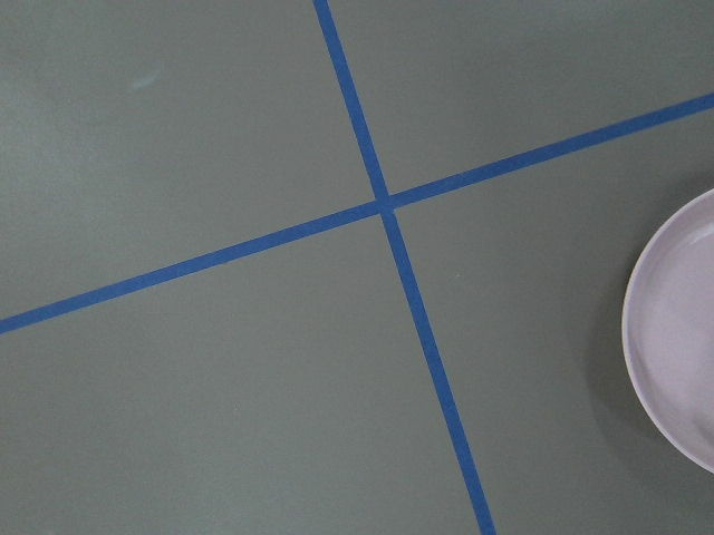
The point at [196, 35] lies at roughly 38.5 centimetres from the camera.
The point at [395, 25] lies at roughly 37.5 centimetres from the camera.
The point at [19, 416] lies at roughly 38.4 centimetres from the camera.
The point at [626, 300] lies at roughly 33.1 centimetres from the camera.
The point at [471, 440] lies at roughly 36.2 centimetres from the camera.
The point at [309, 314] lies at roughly 37.2 centimetres from the camera.
